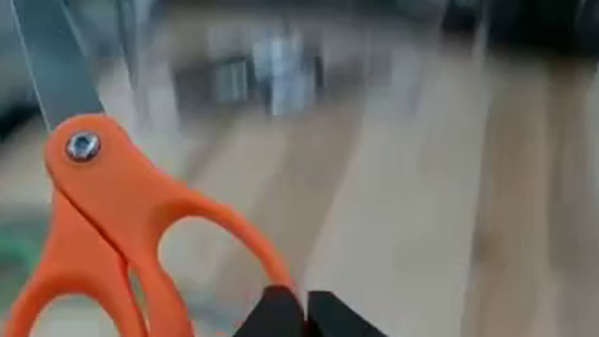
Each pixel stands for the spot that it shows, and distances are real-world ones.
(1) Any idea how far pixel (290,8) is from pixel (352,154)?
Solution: about 258 millimeters
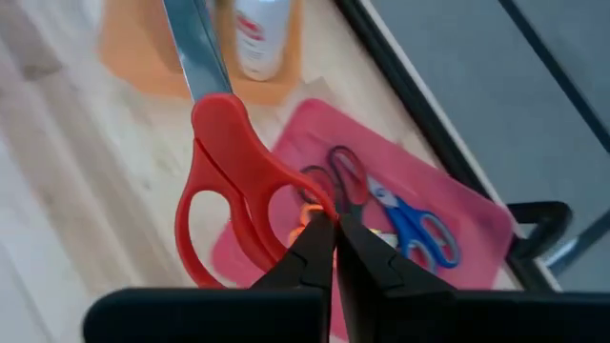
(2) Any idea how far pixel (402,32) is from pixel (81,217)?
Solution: about 1496 millimeters
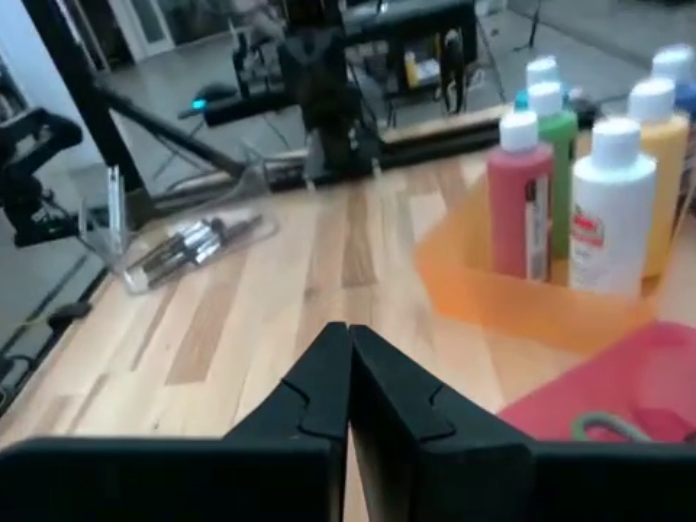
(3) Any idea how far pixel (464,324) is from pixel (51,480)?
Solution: about 428 millimeters
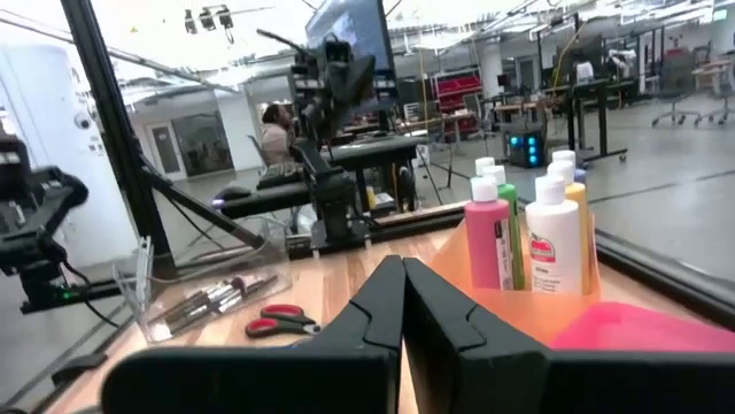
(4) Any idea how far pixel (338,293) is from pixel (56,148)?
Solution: about 3903 millimeters
